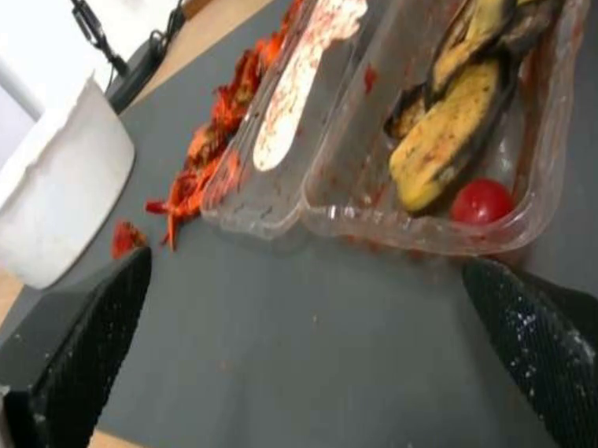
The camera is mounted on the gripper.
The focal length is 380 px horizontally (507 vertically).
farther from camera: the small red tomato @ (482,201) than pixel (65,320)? yes
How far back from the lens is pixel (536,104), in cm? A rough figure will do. 17 cm
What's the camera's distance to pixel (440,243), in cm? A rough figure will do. 15 cm
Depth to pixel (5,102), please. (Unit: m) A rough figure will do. 1.11 m
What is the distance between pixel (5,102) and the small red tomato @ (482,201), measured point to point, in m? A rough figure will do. 1.39 m
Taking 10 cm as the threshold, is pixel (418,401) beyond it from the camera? yes
